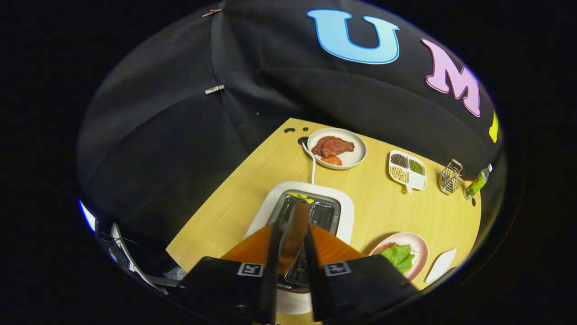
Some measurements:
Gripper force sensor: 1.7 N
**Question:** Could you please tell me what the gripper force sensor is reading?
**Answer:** It reads 1.7 N.

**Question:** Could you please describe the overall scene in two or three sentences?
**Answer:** A light wooden table is set with plates of food, a divided white dish and a white appliance with a dark top. Black fabric hangs behind the table, with large colourful letters on it. The gripper's dark jaws reach in from the bottom of the view.

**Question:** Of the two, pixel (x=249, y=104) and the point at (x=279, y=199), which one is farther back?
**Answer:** pixel (x=249, y=104)

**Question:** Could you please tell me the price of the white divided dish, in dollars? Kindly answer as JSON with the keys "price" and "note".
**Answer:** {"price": null, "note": "The price can't be determined from the photo."}

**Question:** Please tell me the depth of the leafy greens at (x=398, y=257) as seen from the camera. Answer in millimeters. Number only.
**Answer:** 204

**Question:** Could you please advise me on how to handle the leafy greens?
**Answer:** Please grip them gently so that the leaves aren't crushed or torn.

